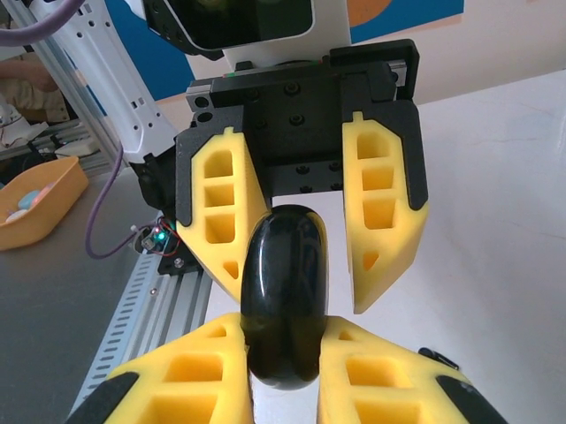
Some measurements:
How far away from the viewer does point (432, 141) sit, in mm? Around 574 millimeters.
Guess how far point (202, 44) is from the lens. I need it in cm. Close to 11.3 centimeters.
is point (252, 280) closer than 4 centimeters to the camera No.
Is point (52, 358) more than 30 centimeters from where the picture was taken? Yes.
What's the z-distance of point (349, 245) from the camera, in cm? 11.1 centimeters.
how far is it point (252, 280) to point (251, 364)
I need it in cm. That's roughly 1.9 centimeters.
